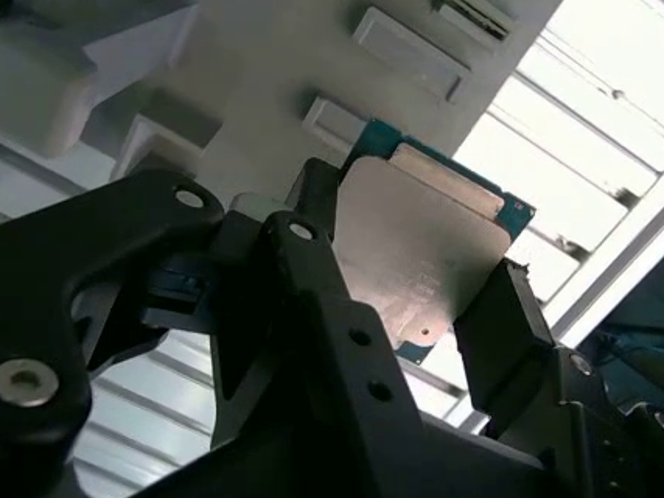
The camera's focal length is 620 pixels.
Between point column 307, row 176 and point column 562, row 44, the greater distance from the camera belongs to point column 562, row 44.
Point column 241, row 75 is at a depth of 306mm.
The range from the camera to point column 283, row 8 is 291mm.
The estimated distance from point column 24, row 108 to point column 241, row 75 is 145mm.
